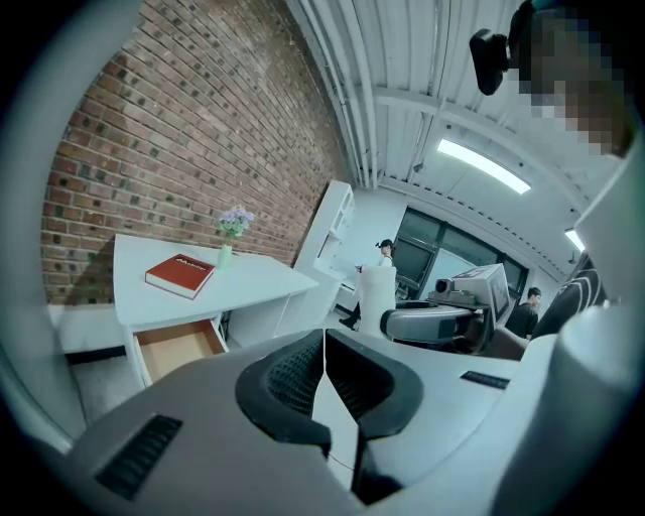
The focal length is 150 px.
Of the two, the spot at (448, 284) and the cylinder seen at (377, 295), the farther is the spot at (448, 284).
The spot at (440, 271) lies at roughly 276 cm from the camera.
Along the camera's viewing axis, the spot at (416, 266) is 294 cm out.
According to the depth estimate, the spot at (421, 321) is 11 cm from the camera.
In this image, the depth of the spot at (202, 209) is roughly 78 cm.
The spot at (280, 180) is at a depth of 127 cm.
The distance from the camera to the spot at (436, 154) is 169 cm.
